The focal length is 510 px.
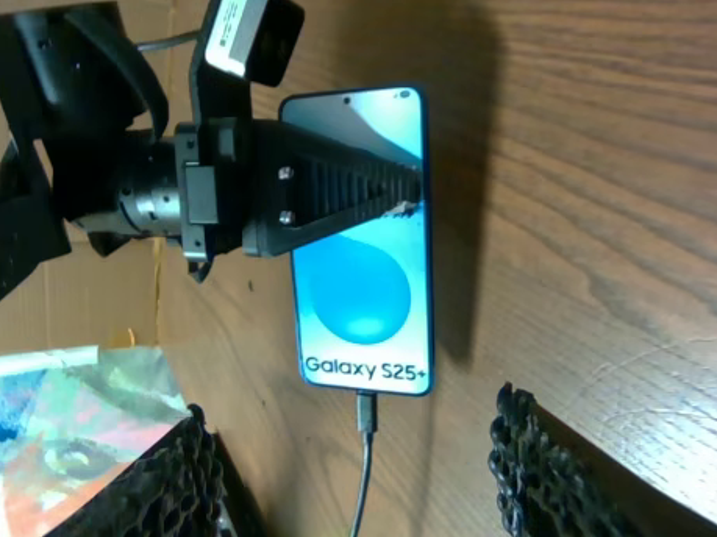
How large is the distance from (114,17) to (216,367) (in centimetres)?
46.9

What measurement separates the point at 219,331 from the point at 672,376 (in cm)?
52.1

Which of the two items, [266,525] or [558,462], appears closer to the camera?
[558,462]

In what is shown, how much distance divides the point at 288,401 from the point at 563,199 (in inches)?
12.82

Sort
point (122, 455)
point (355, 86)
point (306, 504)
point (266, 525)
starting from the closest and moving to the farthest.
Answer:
1. point (355, 86)
2. point (306, 504)
3. point (266, 525)
4. point (122, 455)

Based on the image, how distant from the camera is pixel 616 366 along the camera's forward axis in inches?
8.11

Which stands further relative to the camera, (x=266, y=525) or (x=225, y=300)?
(x=225, y=300)

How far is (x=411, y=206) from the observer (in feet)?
0.784

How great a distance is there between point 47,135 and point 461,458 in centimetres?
27.8

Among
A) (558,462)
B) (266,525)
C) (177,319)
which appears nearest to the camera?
(558,462)

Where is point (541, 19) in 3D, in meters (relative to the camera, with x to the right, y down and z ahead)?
(0.081, -0.111, 0.227)

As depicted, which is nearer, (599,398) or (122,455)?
(599,398)

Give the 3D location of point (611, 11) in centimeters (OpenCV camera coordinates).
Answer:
(9.9, -10.1, 20.1)

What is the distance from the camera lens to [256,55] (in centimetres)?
23.7

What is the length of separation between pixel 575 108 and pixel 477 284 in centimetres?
9.5

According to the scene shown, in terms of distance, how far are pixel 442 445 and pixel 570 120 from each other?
0.185 meters

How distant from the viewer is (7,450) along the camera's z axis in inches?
35.53

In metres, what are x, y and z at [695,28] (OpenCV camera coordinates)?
(0.116, -0.083, 0.177)

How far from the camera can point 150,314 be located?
0.934 m

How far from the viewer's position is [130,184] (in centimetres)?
26.0

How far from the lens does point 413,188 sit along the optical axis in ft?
0.778

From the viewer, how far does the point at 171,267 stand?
0.821m

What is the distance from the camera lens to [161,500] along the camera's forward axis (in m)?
0.074
